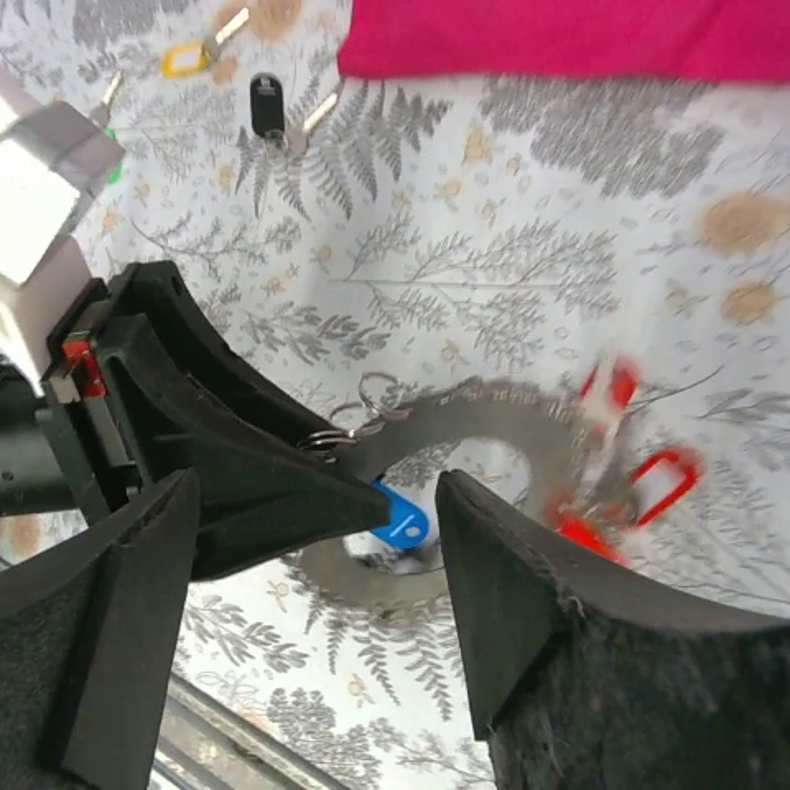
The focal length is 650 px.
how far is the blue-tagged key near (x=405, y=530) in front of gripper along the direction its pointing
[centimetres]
~5.1 cm

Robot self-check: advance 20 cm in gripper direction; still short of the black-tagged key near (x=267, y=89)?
yes

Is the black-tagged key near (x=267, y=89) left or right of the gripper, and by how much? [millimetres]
38 mm to the left

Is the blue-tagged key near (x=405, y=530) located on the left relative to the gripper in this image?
no

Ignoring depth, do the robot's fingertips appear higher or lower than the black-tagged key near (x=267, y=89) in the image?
lower

